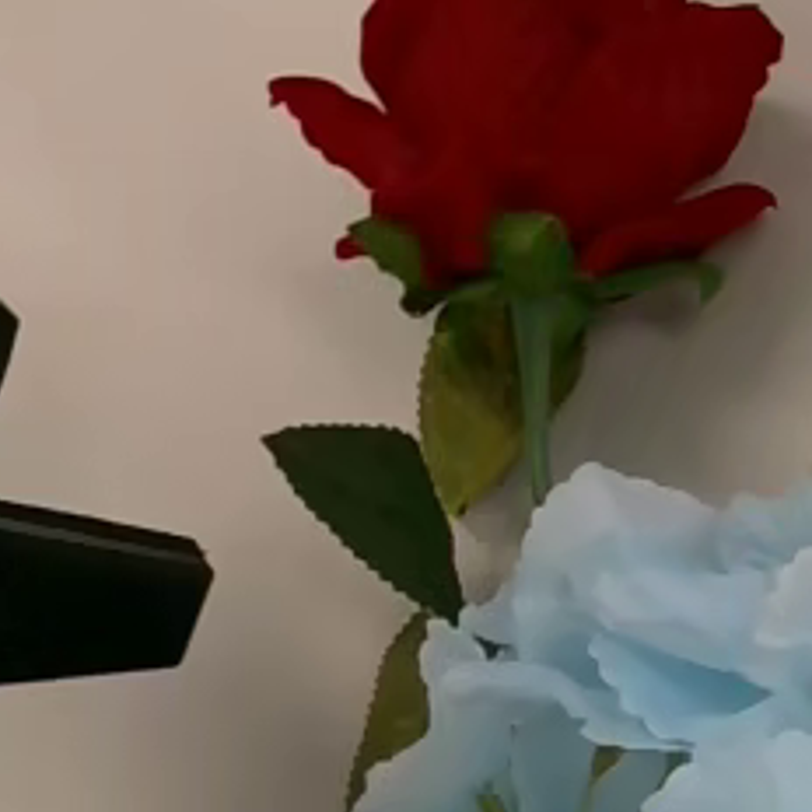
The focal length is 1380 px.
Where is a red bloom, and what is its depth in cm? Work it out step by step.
Location: (596, 85)
Edges: (298, 122), (762, 82)
Size in the image = sqrt((762 - 298)^2 + (122 - 82)^2) = 466 px
Physical size: about 8.3 cm
Depth = focal length * physical size / size in the image = 1380 * 8.3 / 466 = 24.6 cm
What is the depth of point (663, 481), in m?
0.275
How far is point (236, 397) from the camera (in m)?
0.358
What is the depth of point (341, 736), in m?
0.317
